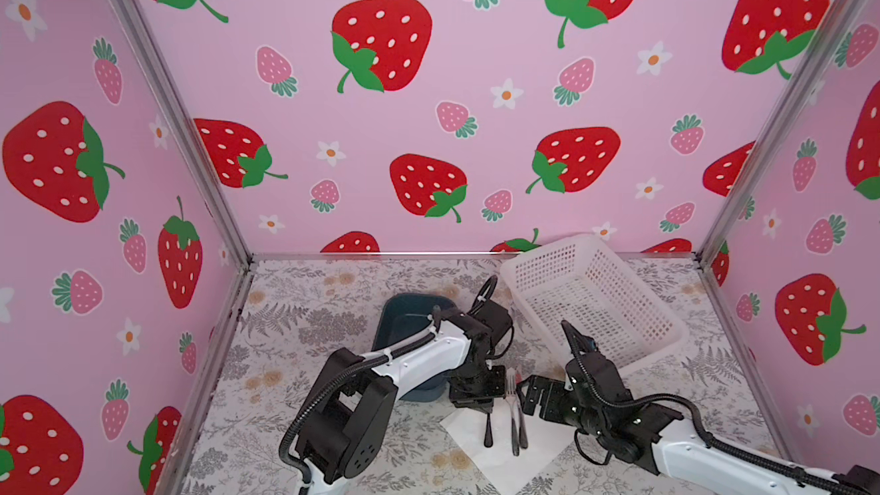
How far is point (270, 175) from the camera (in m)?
1.099
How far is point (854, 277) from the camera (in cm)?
86.7
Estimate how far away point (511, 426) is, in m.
0.938
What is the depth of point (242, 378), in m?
1.024
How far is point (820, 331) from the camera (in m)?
0.891
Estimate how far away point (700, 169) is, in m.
1.095
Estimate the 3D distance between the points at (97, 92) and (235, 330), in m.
0.520
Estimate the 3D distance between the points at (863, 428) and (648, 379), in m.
0.345
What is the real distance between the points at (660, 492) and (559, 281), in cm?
51.2
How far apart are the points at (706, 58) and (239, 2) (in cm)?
84.9
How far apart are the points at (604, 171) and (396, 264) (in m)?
0.544
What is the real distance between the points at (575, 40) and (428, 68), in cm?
27.5
